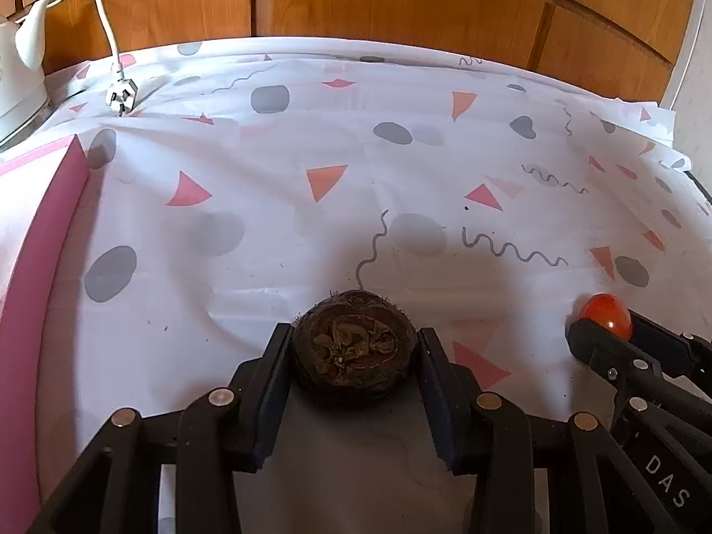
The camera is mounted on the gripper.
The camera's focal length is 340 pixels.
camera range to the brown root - 10.1 centimetres
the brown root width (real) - 4.1 centimetres
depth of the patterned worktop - 16.6 centimetres
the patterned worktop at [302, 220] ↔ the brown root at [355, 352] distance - 8.3 centimetres
